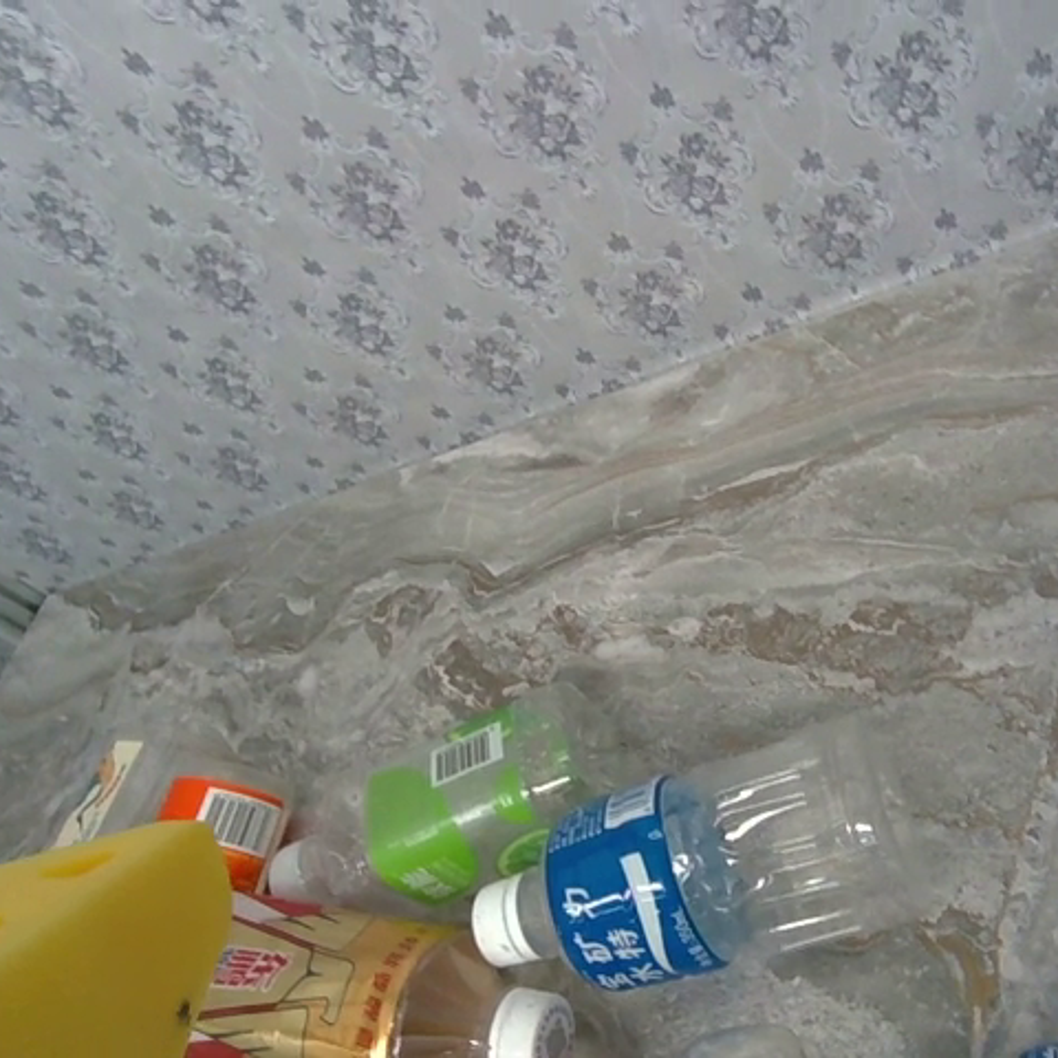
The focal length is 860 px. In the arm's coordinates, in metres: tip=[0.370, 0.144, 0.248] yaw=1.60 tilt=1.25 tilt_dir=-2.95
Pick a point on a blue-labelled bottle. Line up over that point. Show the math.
Blue-labelled bottle: at (761, 854)
Spot straight below the gripper: below the picture
Gap right in the picture ≈ -0.045 m
Gap up in the picture ≈ 0.072 m
Picture right, in the arm's axes = (cos(yaw), sin(yaw)) = (cos(1.60), sin(1.60)) = (-0.029, 1.000)
Picture up, in the arm's axes = (-sin(yaw), cos(yaw)) = (-1.000, -0.029)
Move = gap right × picture right + gap up × picture up = -0.045 × (-0.029, 1.000) + 0.072 × (-1.000, -0.029) = (-0.071, -0.047) m
Goal = tip + move = (0.370, 0.144) + (-0.071, -0.047) = (0.299, 0.097) m
Length of the move = √((-0.071)² + (-0.047)²) = 0.085 m
Already lined up (within 0.02 m)? 0.085 ≥ 0.02, so no
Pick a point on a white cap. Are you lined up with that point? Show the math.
White cap: at (532, 1026)
Spot straight below the gripper: below the picture
Gap right in the picture ≈ -0.134 m
Gap up in the picture ≈ 0.038 m
Picture right, in the arm's axes = (cos(yaw), sin(yaw)) = (cos(1.60), sin(1.60)) = (-0.029, 1.000)
Picture up, in the arm's axes = (-sin(yaw), cos(yaw)) = (-1.000, -0.029)
Move = gap right × picture right + gap up × picture up = -0.134 × (-0.029, 1.000) + 0.038 × (-1.000, -0.029) = (-0.034, -0.135) m
Goal = tip + move = (0.370, 0.144) + (-0.034, -0.135) = (0.336, 0.009) m
Length of the move = √((-0.034)² + (-0.135)²) = 0.139 m
Lined up (within 0.02 m)? 0.139 ≥ 0.02, so no
